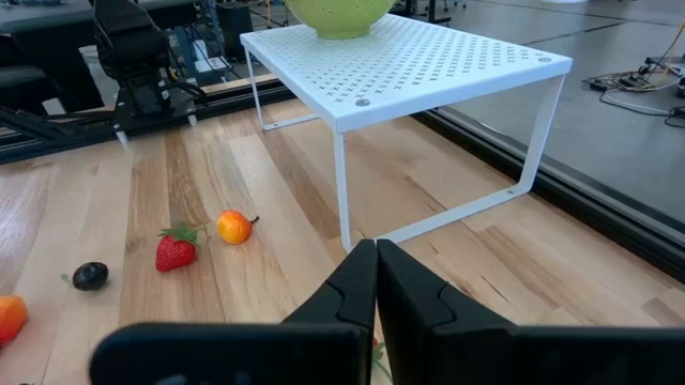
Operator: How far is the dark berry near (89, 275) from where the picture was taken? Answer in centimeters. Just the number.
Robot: 28.8
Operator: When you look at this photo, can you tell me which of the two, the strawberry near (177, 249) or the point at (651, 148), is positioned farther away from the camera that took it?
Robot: point at (651, 148)
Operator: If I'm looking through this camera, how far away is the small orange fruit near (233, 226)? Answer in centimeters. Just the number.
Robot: 32.5
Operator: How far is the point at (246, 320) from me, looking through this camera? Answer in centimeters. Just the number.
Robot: 26.5
